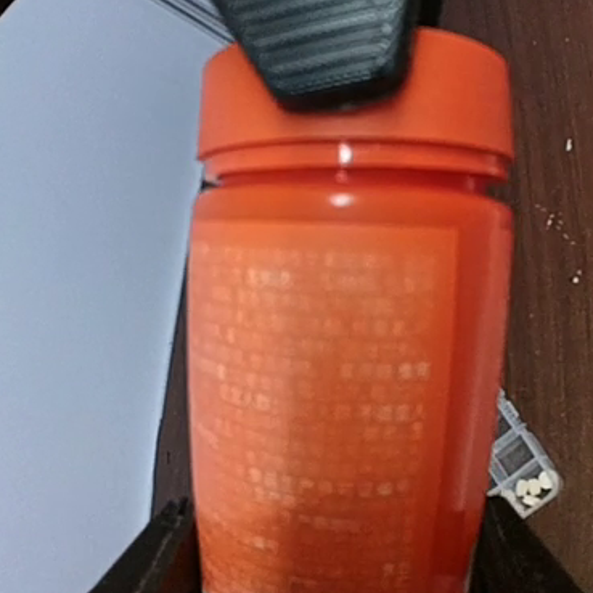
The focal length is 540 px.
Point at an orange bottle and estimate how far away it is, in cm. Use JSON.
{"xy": [352, 240], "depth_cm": 6.4}
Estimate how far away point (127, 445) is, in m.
0.636
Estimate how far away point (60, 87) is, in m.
0.656
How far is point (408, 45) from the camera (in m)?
0.062
